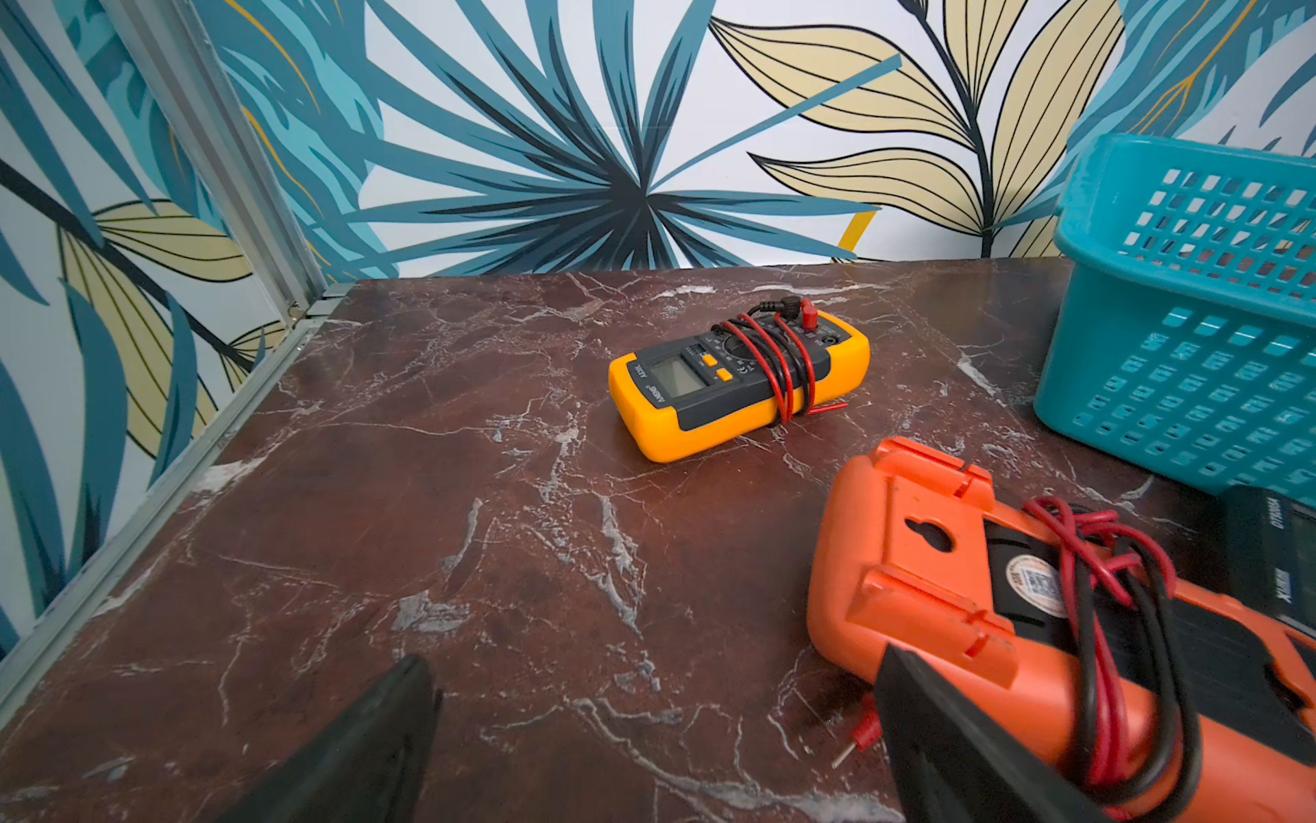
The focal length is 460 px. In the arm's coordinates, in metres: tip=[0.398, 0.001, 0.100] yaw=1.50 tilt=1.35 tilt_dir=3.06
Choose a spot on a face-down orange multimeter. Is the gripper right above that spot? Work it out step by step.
Face-down orange multimeter: at (957, 595)
Where the gripper would land: (650, 795)
Offset right in the picture ≈ 0.089 m
Offset up in the picture ≈ 0.030 m
Picture right, in the arm's axes = (cos(yaw), sin(yaw)) = (cos(1.50), sin(1.50)) = (0.071, 0.997)
Picture up, in the arm's axes = (-sin(yaw), cos(yaw)) = (-0.997, 0.071)
Move = offset right × picture right + offset up × picture up = 0.089 × (0.071, 0.997) + 0.030 × (-0.997, 0.071) = (-0.024, 0.091) m
New position = tip + move = (0.398, 0.001) + (-0.024, 0.091) = (0.374, 0.092) m
Distance to move = √((-0.024)² + 0.091²) = 0.094 m
Lined up (within 0.02 m)? 0.094 ≥ 0.02, so no
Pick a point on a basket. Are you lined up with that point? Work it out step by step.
Basket: at (1181, 358)
Where the gripper would land: (650, 795)
Offset right in the picture ≈ 0.234 m
Offset up in the picture ≈ 0.130 m
Picture right, in the arm's axes = (cos(yaw), sin(yaw)) = (cos(1.50), sin(1.50)) = (0.071, 0.997)
Picture up, in the arm's axes = (-sin(yaw), cos(yaw)) = (-0.997, 0.071)
Move = offset right × picture right + offset up × picture up = 0.234 × (0.071, 0.997) + 0.130 × (-0.997, 0.071) = (-0.113, 0.243) m
New position = tip + move = (0.398, 0.001) + (-0.113, 0.243) = (0.285, 0.244) m
Distance to move = √((-0.113)² + 0.243²) = 0.268 m
Lined up (within 0.02 m)? 0.268 ≥ 0.02, so no
